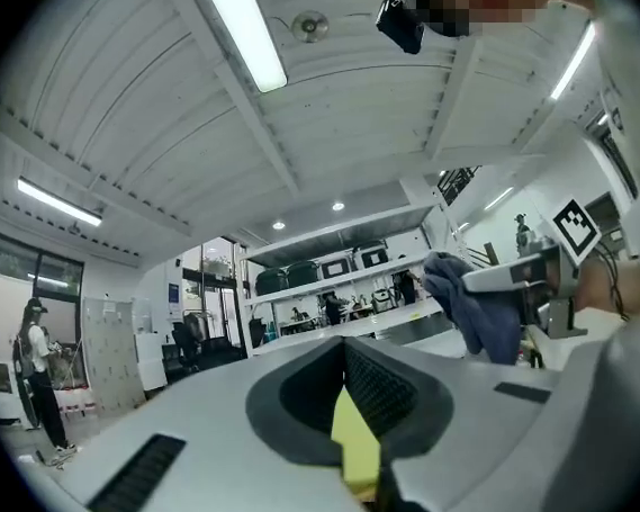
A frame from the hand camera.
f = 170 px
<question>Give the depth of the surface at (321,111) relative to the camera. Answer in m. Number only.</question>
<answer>1.36</answer>
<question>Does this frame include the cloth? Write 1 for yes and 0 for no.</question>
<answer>1</answer>
